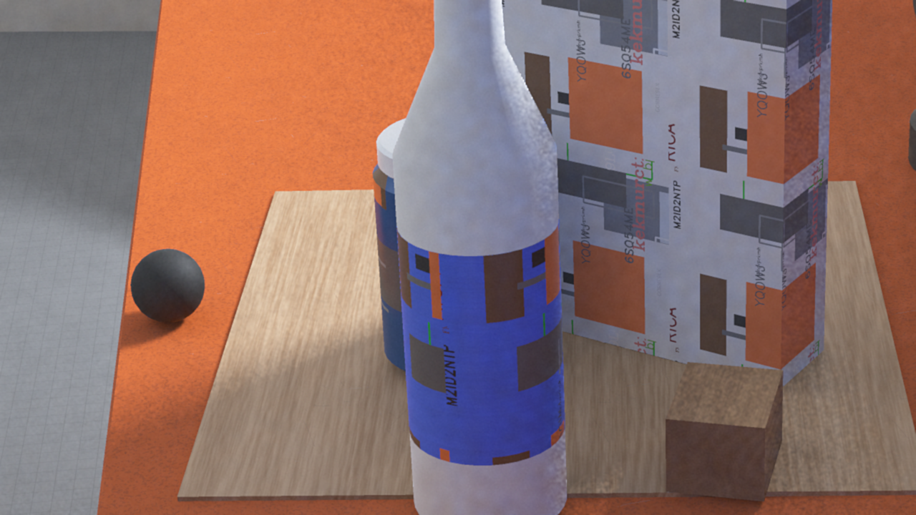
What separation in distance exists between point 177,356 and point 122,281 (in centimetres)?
176.0

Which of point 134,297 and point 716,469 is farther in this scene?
point 134,297

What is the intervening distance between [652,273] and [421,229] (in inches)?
9.17

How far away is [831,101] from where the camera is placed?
1.62 metres

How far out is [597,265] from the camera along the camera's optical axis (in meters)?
1.28

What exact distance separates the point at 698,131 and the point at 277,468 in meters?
0.28

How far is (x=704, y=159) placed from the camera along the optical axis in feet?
3.98

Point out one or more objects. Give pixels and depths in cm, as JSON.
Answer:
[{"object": "block", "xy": [724, 431], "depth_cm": 112.9}]

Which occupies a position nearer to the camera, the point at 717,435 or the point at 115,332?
the point at 717,435

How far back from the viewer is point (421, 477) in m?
1.13

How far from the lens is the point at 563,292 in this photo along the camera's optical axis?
130.1cm

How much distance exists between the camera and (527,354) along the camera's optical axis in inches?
42.72

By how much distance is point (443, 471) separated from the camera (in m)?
1.11

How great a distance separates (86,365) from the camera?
2.84m

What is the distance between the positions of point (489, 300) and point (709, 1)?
0.21m

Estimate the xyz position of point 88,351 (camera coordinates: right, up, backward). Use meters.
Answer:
(-0.456, -0.116, -2.873)

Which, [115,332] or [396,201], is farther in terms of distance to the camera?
[115,332]

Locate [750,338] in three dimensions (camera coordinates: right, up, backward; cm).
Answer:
(15.5, -4.3, -123.9)
